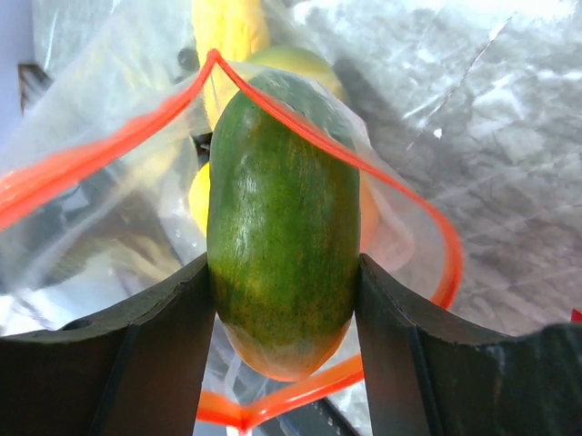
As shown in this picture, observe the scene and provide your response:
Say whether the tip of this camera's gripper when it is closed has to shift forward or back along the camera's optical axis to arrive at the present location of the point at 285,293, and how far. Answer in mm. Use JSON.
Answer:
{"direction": "back", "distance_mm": 43}

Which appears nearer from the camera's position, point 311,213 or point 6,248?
point 311,213

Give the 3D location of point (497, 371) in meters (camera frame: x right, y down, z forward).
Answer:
(0.025, 0.020, 0.044)

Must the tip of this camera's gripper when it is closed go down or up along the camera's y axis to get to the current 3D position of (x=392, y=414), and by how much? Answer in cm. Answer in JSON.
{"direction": "down", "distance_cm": 2.8}

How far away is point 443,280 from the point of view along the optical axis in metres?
0.23

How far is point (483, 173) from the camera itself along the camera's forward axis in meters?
0.20

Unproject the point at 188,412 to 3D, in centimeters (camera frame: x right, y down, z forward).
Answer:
(-3.3, 5.9, 10.6)

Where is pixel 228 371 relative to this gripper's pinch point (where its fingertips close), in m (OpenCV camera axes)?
(-0.077, 0.166, 0.272)

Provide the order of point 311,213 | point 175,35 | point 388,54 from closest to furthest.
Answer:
1. point 311,213
2. point 388,54
3. point 175,35

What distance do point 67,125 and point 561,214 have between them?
0.56 metres

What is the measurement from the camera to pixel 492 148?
19.2cm

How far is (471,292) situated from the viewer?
0.733 ft

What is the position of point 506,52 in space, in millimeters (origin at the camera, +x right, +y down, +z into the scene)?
(103, -81, 174)

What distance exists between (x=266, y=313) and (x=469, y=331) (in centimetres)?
5.9

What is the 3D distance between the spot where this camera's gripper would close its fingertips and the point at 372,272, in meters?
0.04

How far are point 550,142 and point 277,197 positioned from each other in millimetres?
153

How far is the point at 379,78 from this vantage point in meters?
0.22

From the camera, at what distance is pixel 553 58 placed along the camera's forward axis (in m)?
0.17

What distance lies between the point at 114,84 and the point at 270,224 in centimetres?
38.6

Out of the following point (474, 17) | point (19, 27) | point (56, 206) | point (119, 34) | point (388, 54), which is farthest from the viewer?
point (19, 27)

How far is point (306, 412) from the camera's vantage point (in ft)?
1.19

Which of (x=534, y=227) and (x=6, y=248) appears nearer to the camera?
(x=534, y=227)

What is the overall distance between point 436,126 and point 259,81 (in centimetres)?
13.6

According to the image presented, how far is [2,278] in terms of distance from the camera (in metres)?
0.36

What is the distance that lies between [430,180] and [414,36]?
8.2 cm

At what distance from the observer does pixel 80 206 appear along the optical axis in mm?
423

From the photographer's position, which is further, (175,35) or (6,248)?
(6,248)
